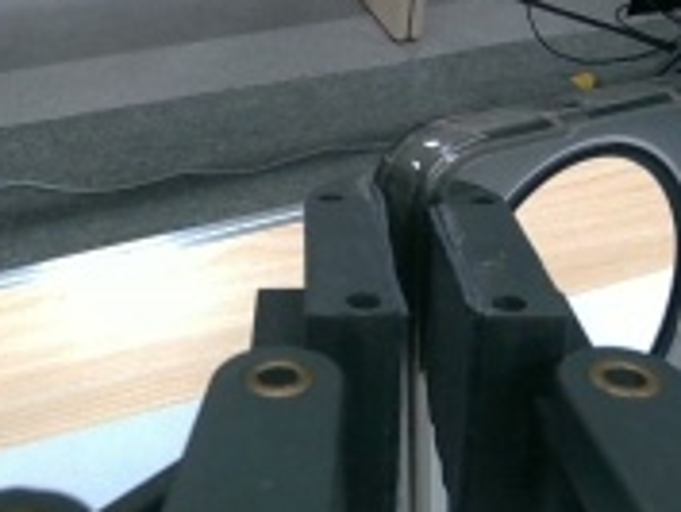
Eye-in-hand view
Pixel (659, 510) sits 6 cm from the camera.
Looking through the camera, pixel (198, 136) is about 153 cm away.
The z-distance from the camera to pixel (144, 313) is 36 cm.
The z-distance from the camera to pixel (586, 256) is 39 cm.
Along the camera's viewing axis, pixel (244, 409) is 7 cm out.
